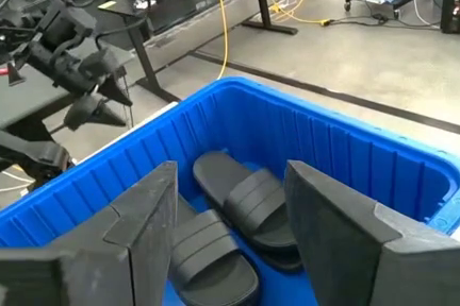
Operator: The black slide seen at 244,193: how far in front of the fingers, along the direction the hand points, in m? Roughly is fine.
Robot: 0.36m
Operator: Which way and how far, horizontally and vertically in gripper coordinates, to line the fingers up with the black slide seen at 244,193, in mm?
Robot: 54mm right; 247mm down
